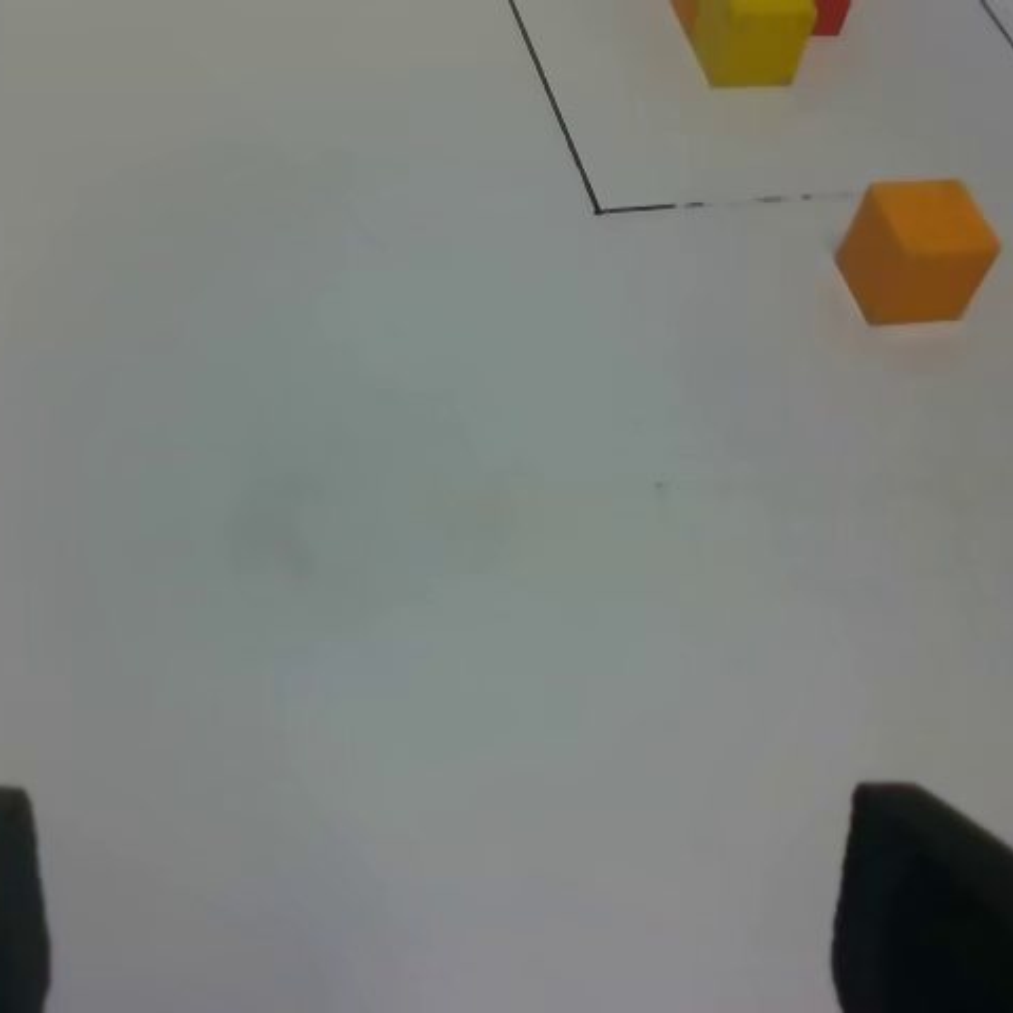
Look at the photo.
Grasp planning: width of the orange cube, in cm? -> 6.2 centimetres
